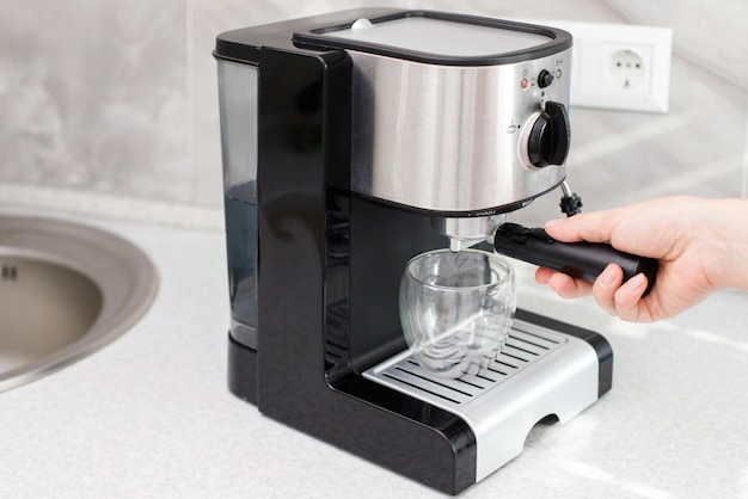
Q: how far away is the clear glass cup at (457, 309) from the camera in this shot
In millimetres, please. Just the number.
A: 1161
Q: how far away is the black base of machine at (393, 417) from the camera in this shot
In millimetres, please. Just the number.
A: 1134
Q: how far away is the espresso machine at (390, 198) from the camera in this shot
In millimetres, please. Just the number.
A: 1112
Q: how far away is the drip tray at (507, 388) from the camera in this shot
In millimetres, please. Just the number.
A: 1164
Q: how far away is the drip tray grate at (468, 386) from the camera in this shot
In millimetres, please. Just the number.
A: 1167
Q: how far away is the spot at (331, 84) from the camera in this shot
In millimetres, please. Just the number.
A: 1098
